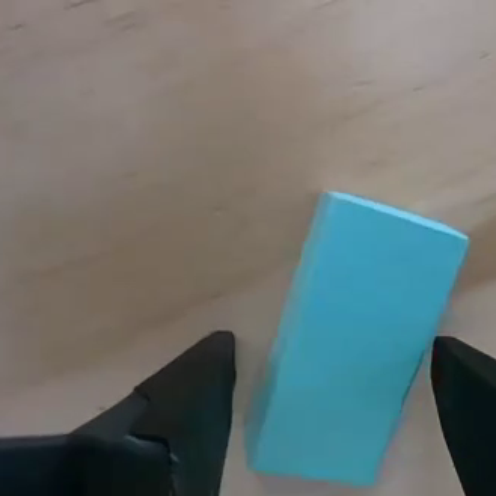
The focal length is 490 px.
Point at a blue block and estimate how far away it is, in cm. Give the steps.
Position in the image: (383, 255)
Edges: (309, 476), (398, 210)
Size in the image = √((398 − 309)² + (476 − 210)²) = 280 px
Actual size ≈ 5.5 cm
Distance = focal length × actual size ÷ size in the image = 490 × 5.5 ÷ 280 = 9.6 cm
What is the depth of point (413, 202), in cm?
9.4
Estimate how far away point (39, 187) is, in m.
0.086
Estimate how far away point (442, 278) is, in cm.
9.1
